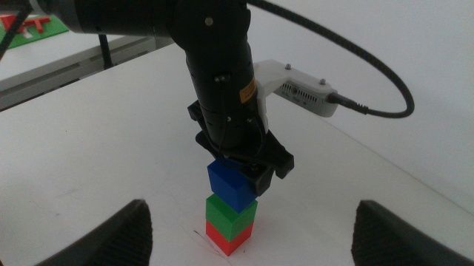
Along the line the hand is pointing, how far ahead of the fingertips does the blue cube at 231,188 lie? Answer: 21.9 centimetres.
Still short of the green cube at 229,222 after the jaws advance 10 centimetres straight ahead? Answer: Yes.
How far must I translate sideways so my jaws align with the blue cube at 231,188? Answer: Left by 1.2 centimetres.
